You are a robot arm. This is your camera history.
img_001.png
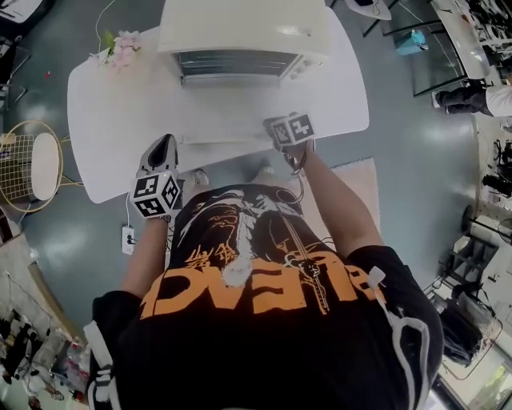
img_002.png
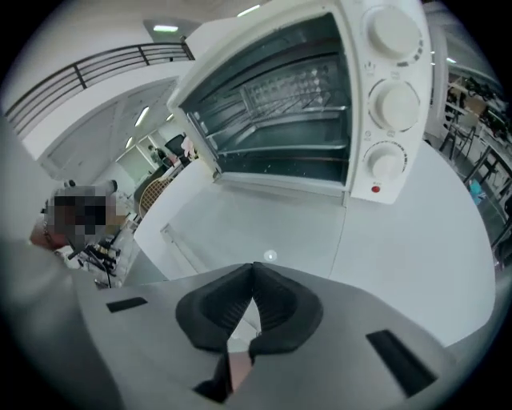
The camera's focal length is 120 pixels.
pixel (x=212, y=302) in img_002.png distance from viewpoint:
0.060 metres
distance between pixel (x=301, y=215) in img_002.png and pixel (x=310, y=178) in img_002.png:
0.068 metres
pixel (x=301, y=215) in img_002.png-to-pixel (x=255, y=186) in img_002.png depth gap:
0.095 metres
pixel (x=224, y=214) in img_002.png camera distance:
0.275 metres
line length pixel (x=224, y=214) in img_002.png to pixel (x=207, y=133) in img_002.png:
0.223 metres
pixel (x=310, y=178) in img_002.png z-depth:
0.202 metres
